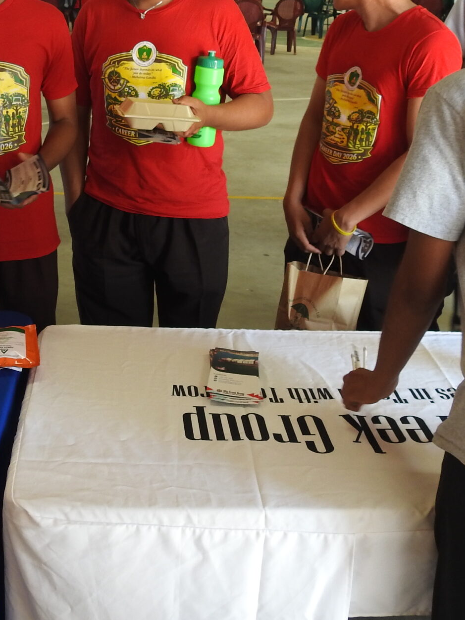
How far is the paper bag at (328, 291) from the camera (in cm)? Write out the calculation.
Endpoints: (283, 295), (364, 295)
Actual span ≈ 21.4 cm
Apparent span = 364 - 283 = 81 px
Focal length ≈ 880 px
Depth = focal length * actual span / apparent span = 880 * 21.4 / 81 = 232.5 cm
